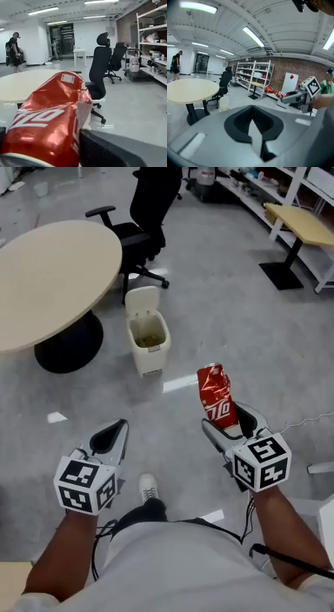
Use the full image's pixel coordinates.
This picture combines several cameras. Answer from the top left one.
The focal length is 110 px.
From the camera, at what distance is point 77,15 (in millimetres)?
4839

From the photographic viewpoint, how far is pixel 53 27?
484.3 centimetres

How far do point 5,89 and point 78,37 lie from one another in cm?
505.4

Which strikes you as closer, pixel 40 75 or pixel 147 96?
pixel 40 75

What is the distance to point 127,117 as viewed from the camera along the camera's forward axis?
1.646 metres

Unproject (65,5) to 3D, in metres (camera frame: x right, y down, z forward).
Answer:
(-0.517, -3.037, 3.858)

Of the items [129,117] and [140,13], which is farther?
[140,13]

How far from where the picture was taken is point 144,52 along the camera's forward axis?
3859 mm

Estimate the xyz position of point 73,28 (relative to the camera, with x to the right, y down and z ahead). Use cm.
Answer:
(-34.9, -258.0, 507.3)

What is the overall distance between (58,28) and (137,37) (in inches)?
131.68

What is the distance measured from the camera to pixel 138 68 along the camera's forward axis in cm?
334.6

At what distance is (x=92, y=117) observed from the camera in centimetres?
166.1

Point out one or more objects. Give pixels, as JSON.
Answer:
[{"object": "red can", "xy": [45, 124]}]

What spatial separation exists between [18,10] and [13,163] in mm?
5152

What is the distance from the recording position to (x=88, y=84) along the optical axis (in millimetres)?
1261

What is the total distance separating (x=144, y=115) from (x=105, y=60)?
3.409 feet

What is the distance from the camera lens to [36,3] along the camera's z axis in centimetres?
326.0
